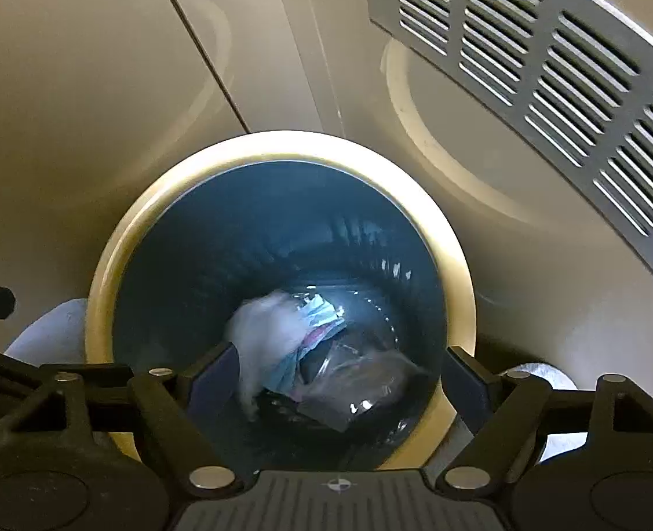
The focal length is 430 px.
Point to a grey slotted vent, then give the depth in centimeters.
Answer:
(577, 65), 11.5 centimeters

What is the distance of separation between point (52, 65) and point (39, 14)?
3.7 cm

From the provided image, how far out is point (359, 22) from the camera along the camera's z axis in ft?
0.72

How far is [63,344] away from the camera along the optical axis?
332mm

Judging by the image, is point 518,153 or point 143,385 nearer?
point 143,385

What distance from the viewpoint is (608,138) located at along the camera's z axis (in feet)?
0.41

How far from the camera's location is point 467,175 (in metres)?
0.25

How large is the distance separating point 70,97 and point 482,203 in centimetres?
27.3

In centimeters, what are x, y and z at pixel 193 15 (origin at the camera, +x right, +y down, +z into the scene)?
(-9.0, -16.3, 24.3)

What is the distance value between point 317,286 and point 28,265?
0.28m

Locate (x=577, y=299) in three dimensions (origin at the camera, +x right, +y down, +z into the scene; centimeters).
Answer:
(14.8, 2.1, 22.6)

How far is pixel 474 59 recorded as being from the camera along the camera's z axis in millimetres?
162

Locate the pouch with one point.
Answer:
(363, 378)

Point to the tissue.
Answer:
(267, 329)

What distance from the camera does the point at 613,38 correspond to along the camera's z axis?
0.09 m

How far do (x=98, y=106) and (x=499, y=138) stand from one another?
24.8 centimetres

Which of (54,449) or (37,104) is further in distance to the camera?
(37,104)

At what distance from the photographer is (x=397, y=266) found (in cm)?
37.7

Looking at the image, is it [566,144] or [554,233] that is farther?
[554,233]

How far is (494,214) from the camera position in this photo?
25.4cm
